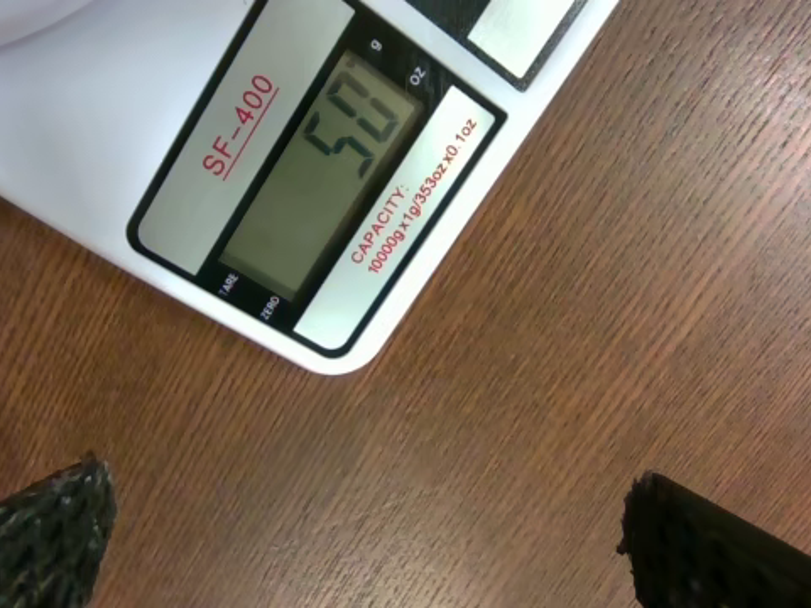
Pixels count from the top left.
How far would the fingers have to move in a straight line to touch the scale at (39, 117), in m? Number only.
0.099
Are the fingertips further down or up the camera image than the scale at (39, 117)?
down
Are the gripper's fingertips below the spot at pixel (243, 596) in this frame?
no
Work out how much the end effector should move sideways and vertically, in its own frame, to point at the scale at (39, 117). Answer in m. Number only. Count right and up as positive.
(-0.067, 0.058)
